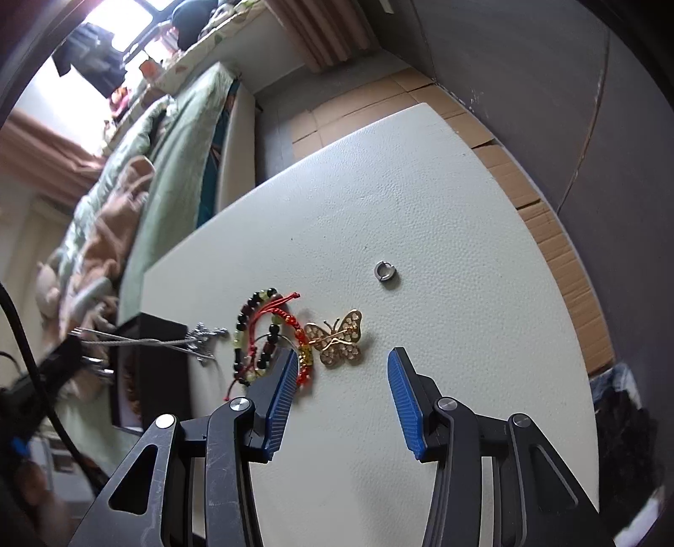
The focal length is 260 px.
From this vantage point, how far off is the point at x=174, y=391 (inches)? Approx. 7.5 inches.
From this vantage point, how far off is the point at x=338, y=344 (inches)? Approx. 6.1 inches.
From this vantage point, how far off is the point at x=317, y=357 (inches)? Approx. 6.5 inches.
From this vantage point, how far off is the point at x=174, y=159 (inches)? Approx. 18.7 inches.
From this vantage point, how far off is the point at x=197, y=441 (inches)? Approx. 2.3 inches.
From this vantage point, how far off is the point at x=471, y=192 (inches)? Approx. 5.8 inches.
